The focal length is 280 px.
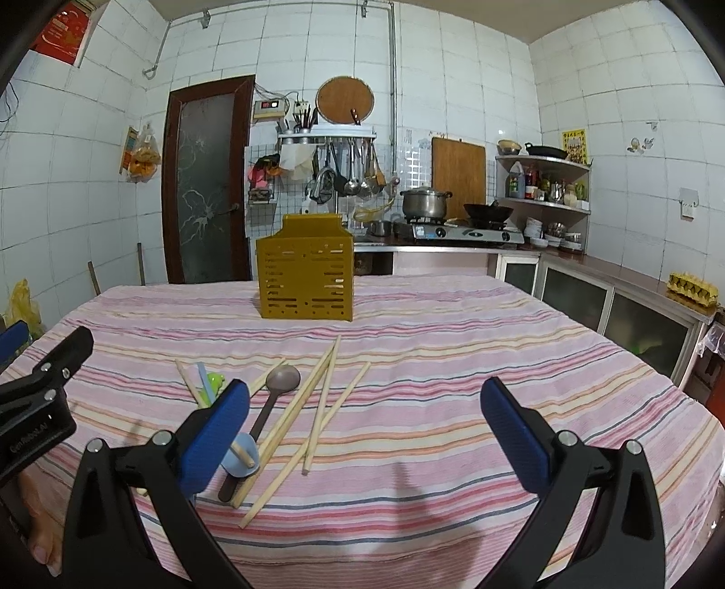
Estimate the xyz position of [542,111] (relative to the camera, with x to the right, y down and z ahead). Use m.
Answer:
(1.553, -1.617, 1.646)

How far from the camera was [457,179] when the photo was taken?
1741 millimetres

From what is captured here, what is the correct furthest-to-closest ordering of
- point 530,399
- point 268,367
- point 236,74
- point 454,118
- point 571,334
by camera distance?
1. point 454,118
2. point 236,74
3. point 571,334
4. point 268,367
5. point 530,399

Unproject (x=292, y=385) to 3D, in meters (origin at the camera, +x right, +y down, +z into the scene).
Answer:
(-0.071, 0.089, 0.264)

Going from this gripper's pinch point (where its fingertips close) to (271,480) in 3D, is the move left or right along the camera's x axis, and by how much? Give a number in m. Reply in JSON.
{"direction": "left", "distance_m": 0.066}

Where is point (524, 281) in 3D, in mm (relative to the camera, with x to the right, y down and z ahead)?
(939, -92, 1437)

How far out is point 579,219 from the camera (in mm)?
1519

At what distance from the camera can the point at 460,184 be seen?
5.761 feet

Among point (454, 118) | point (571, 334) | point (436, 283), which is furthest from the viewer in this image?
point (454, 118)

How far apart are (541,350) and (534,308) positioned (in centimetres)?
15.5

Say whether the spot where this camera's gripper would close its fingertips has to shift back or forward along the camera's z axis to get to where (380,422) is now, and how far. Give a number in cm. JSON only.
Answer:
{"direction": "forward", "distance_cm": 9.3}

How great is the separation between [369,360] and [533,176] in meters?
2.024

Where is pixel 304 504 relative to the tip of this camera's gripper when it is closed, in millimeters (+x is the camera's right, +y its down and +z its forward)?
(-40, 98, 12)

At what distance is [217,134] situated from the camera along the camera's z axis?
1.421 m

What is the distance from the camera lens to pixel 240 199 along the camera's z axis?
158.6cm

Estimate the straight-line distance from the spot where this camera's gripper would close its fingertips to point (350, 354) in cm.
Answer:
20.9

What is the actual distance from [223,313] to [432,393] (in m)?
0.369

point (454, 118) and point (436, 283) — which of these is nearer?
point (436, 283)

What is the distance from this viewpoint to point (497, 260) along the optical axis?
1365 mm

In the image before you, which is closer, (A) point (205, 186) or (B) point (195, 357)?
(B) point (195, 357)

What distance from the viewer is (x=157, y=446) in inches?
2.11

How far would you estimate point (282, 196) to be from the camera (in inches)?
63.46

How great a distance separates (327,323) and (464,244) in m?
1.128

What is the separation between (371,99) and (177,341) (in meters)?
1.801

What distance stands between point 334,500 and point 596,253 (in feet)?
7.014

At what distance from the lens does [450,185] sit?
1.746 m

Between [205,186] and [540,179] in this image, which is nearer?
[205,186]
